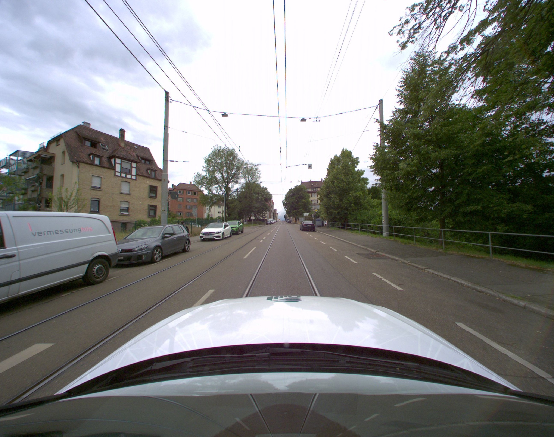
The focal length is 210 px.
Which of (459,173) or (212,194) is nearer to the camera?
(459,173)

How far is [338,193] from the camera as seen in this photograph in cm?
2495

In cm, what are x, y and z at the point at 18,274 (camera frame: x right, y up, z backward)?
(-476, -104, -377)

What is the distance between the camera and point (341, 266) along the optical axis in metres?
6.76

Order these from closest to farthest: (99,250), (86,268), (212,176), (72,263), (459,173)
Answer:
(72,263), (86,268), (99,250), (459,173), (212,176)

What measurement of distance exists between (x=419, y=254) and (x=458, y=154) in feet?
16.3

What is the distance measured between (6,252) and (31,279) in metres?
0.65

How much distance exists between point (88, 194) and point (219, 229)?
22.8 m

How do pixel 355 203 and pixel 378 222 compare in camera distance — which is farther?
pixel 355 203

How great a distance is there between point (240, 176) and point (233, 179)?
23.0 feet

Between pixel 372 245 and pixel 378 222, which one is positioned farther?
pixel 378 222

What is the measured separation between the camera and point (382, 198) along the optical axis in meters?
13.0

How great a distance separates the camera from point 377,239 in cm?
1394

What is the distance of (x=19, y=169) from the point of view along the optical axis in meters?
30.6

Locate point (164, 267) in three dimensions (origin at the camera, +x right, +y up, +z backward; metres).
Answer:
(-3.91, -1.66, -6.97)

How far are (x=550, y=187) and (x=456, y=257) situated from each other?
7632 millimetres

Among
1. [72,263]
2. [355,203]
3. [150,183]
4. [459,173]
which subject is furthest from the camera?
[150,183]

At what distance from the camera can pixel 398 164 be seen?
8.69 meters

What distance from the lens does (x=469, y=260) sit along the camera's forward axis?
695 cm

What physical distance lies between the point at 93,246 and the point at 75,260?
1.83 feet

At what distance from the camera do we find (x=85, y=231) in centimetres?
518

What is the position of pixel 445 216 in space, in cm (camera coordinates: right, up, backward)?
(802, 2, -1010)

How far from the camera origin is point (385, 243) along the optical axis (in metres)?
12.0
